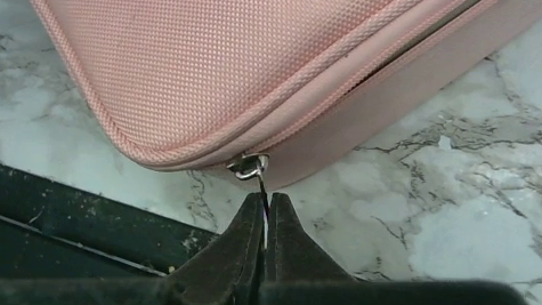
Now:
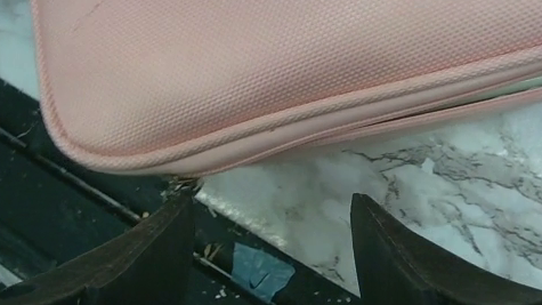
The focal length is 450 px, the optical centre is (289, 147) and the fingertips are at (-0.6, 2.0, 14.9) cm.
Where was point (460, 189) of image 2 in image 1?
[483, 157]
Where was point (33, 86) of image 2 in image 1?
[41, 164]
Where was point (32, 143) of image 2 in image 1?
[44, 226]
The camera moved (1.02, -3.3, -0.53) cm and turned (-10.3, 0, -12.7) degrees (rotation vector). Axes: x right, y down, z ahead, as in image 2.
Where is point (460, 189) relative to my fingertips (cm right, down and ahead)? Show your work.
In image 1: (483, 157)
Lens distortion: small
Corrected for the turn = (483, 157) rotated by (10.3, 0, 12.7) degrees = (486, 119)
Disparity in y = 119 - 189 = -70 px
Pixels from centre = 119 - 147 = -28 px
Depth = (focal length * move down - pixels from centre * move ahead) / disparity = (450 * (-3.3) - (-28) * (-0.53)) / (-70) = (-1485 - 14.84) / (-70) = -1499.84 / (-70) = 21.4 cm
Right of the camera = (x - centre x) * depth / focal length = (460 - 289) * 21.4 / 450 = 8.1 cm
Down from the camera = (y - centre y) * depth / focal length = (189 - 147) * 21.4 / 450 = 2.0 cm
Offset = (right, down, depth) - fingertips = (8.1, 2.0, 21.4) - (-0.6, 2.0, 14.9) = (8.7, 0.0, 6.5) cm
Between the fingers? no
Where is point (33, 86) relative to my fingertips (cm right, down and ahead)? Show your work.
In image 1: (41, 164)
Lens distortion: small
Corrected for the turn = (41, 164) rotated by (10.3, 0, 12.7) degrees = (47, 27)
Disparity in y = 27 - 86 = -59 px
Pixels from centre = 27 - 147 = -120 px
Depth = (focal length * move down - pixels from centre * move ahead) / disparity = (450 * (-3.3) - (-120) * (-0.53)) / (-59) = (-1485 - 63.6) / (-59) = -1548.6 / (-59) = 26.2 cm
Right of the camera ~ -15.1 cm
Down from the camera ~ -3.6 cm
Offset = (right, down, depth) - fingertips = (-15.1, -3.6, 26.2) - (-0.6, 2.0, 14.9) = (-14.5, -5.6, 11.3) cm
Between the fingers? no
